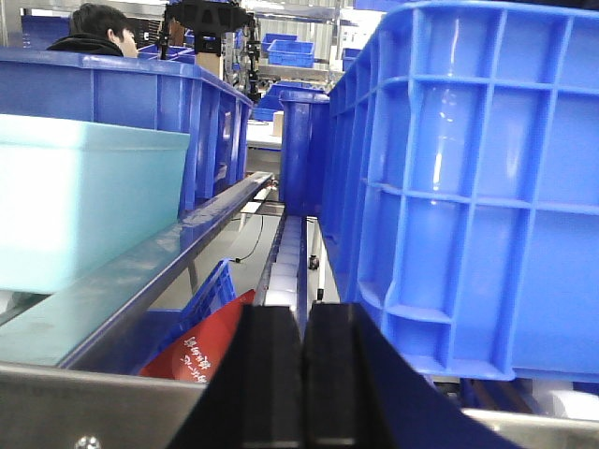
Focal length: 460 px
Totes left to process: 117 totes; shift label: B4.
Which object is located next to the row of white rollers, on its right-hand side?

A large blue plastic bin is next to the row of white rollers, on its right-hand side.

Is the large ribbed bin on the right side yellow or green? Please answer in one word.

Blue

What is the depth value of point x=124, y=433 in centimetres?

Point x=124, y=433 lies at roughly 17.9 cm from the camera.

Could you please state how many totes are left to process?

There are 117 totes left to process.

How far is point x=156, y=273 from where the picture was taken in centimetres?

Point x=156, y=273 has a depth from the camera of 31.8 cm.

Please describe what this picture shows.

The picture shows a low view along a metal-framed surface with rollers, surrounded by blue plastic bins and a pale teal container, with a dark-haired person partly visible in the background.

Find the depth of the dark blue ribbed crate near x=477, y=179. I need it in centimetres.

The depth of the dark blue ribbed crate near x=477, y=179 is 20.9 cm.

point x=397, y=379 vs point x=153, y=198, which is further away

Depth comparison of point x=397, y=379 and point x=153, y=198: the farther is point x=153, y=198.

